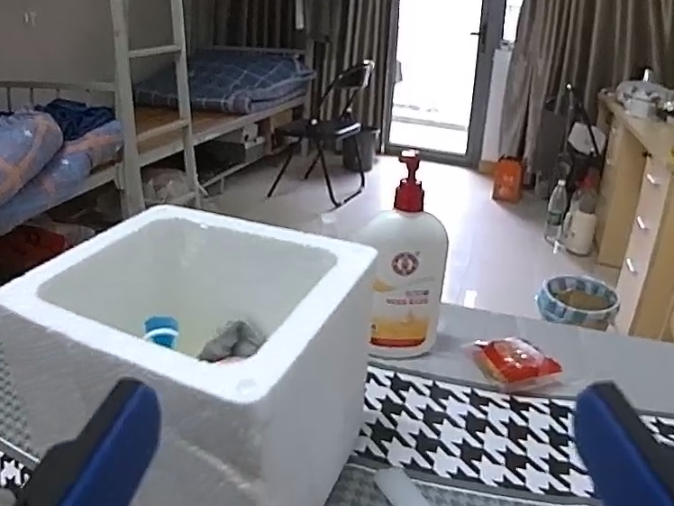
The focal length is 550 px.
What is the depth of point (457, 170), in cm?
379.4
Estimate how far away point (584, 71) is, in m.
3.283
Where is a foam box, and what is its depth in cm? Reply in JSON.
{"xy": [256, 443], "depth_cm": 22.1}
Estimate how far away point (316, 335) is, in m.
0.265
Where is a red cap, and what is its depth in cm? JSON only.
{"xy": [411, 194], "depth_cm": 46.5}
